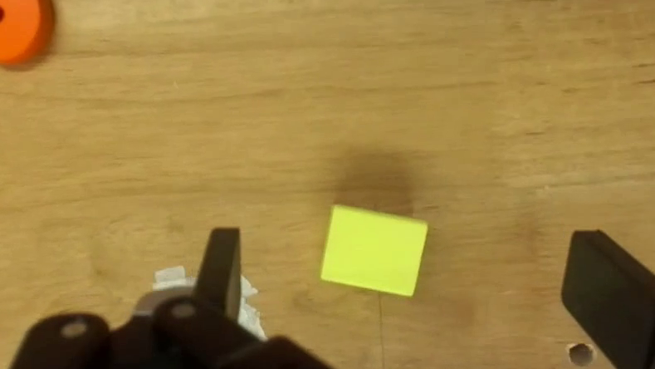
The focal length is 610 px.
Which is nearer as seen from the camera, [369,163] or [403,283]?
[403,283]

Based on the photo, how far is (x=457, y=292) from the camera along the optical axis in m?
0.25

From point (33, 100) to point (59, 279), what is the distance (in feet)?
0.25

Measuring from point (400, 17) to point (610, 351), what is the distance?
0.473 ft

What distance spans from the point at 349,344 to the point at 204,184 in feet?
0.29

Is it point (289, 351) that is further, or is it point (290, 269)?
point (290, 269)

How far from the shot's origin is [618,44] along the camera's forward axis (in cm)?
23.9

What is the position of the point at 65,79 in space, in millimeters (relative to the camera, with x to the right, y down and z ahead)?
(-106, -43, 242)

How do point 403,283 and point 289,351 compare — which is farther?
point 403,283

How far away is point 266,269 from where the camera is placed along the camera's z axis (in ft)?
0.83

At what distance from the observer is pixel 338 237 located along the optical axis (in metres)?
0.22

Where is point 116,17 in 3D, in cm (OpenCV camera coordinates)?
(-8.4, -6.7, 23.8)

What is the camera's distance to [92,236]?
0.25 metres

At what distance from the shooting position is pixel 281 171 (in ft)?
0.81

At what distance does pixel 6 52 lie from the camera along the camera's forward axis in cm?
23.0

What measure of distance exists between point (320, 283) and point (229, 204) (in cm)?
5.0

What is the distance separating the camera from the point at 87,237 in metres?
0.25

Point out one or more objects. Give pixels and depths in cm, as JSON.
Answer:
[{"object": "yellow block", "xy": [373, 250], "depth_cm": 22.0}]
